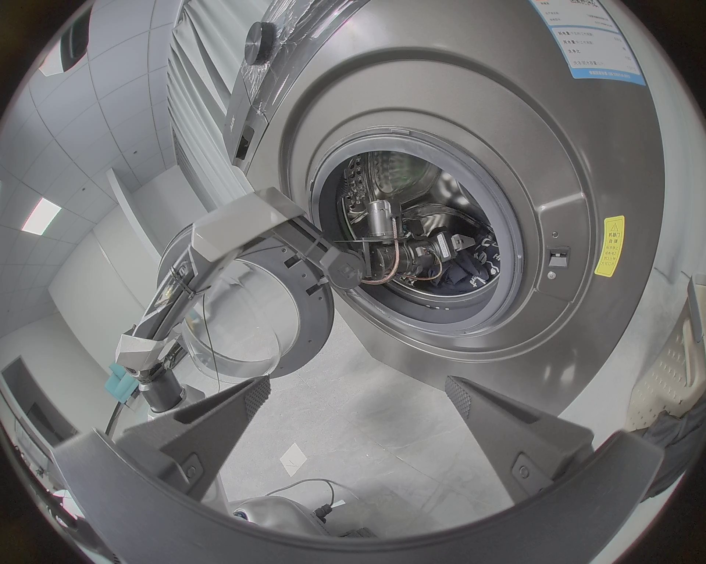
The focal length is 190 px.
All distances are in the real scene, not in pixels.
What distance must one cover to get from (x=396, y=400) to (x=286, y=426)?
447mm

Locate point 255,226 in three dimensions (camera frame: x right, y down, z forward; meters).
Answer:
(-0.127, -0.071, 0.225)

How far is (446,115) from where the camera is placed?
0.363 feet

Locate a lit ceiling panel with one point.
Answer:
(41, 217)

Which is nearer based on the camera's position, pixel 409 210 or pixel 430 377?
pixel 430 377

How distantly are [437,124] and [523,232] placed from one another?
117 mm

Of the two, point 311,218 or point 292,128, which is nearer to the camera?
point 292,128

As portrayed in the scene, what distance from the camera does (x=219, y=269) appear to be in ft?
0.774

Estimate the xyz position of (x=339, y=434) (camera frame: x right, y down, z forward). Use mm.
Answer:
(-45, 493, 512)

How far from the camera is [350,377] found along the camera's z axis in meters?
0.685

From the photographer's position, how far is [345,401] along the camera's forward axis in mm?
607

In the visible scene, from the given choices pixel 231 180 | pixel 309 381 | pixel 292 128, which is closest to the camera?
pixel 292 128

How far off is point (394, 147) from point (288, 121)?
15.4cm

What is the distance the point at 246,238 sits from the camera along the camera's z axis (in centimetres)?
22.2

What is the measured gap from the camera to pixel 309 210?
0.315m

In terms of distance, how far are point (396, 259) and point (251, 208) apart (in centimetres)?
22.1

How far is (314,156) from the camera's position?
0.756ft

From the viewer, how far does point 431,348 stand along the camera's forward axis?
36.0 centimetres
